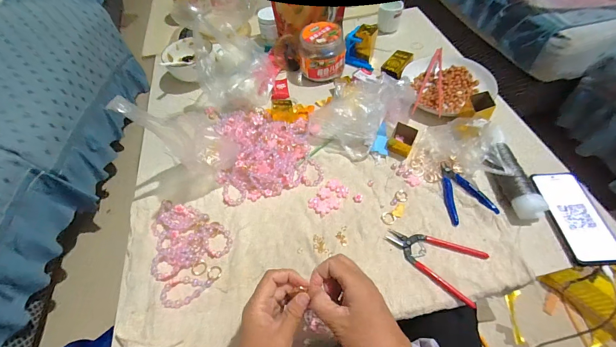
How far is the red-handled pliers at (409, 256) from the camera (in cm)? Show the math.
Edges: (388, 229), (487, 258)
Actual span across the view ≈ 16.1 cm
Span in pixels = √((487 − 388)² + (258 − 229)²) = 103 px
Focal length ≈ 290 px
Distance from the camera = focal length × actual span ÷ span in pixels = 290 × 16.1 ÷ 103 = 45.3 cm
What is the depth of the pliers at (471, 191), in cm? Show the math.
Edges: (441, 164), (458, 224)
Actual span across the view ≈ 11.0 cm
Span in pixels = √((458 − 441)² + (224 − 164)²) = 62 px
Distance from the camera = focal length × actual span ÷ span in pixels = 290 × 11.0 ÷ 62 = 51.5 cm
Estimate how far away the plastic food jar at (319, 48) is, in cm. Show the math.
Edges: (321, 21), (321, 82)
Actual span across the view ≈ 14.2 cm
Span in pixels = 82 − 21 = 61 px
Distance from the camera = focal length × actual span ÷ span in pixels = 290 × 14.2 ÷ 61 = 67.5 cm
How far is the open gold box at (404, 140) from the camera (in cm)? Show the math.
Edges: (407, 125), (395, 154)
Actual span across the view ≈ 6.1 cm
Span in pixels = √((407 − 395)² + (154 − 125)²) = 31 px
Distance from the camera = focal length × actual span ÷ span in pixels = 290 × 6.1 ÷ 31 = 57.1 cm
